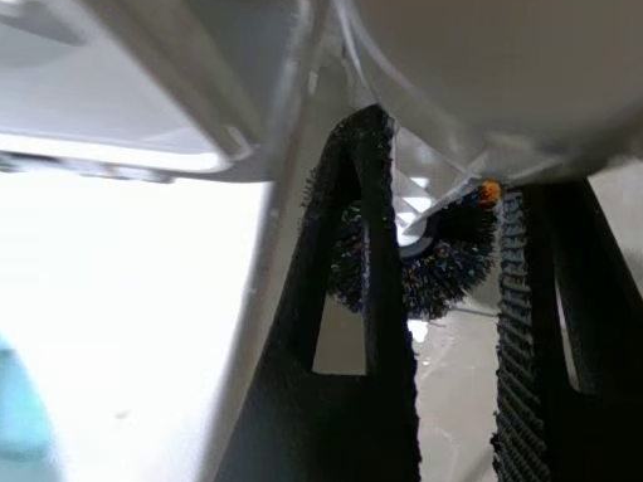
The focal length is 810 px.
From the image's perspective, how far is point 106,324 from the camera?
1.303 ft

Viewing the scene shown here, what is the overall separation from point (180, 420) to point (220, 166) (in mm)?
120

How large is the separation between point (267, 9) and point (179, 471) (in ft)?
0.697

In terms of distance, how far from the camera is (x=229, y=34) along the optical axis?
0.335 m

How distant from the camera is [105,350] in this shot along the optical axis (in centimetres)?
39.6

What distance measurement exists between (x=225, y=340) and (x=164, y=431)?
0.050 meters

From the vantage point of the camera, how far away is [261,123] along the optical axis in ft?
1.195

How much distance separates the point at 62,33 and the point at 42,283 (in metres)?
0.173

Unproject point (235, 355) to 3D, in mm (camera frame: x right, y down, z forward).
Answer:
(-39, 53, 386)

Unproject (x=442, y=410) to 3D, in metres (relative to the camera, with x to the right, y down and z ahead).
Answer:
(0.112, 0.156, 0.761)

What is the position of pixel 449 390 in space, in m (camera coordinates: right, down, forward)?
(0.120, 0.139, 0.766)

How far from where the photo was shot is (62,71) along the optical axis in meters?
0.293

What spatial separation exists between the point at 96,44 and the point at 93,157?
0.386 ft

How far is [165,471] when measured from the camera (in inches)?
15.22

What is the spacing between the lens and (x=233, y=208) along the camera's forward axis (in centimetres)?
39.0

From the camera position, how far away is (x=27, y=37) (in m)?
0.273

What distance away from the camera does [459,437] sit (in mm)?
758

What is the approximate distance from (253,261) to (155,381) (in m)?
0.072
